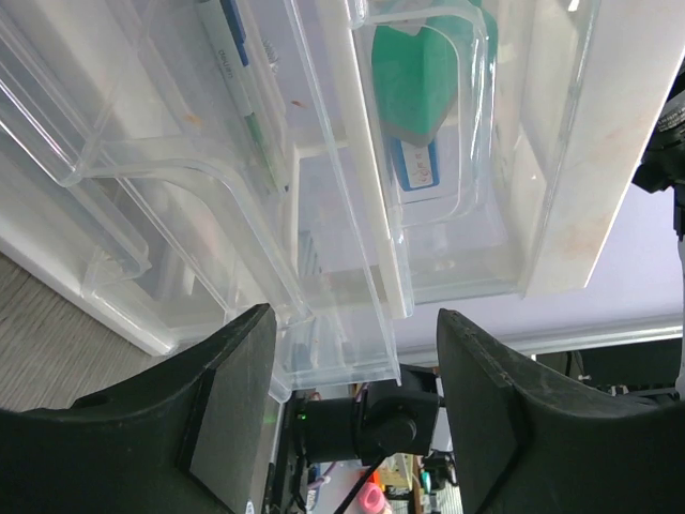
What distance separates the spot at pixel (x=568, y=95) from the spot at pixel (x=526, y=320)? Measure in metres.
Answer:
0.756 metres
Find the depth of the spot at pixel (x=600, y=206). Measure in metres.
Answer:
0.164 metres
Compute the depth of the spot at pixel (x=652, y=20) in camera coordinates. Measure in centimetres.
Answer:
10.7 centimetres
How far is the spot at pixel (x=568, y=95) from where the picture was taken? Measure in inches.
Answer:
5.0 inches
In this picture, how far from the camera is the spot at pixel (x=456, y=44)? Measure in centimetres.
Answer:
12.9 centimetres
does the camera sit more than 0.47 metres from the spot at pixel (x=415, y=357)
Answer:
yes
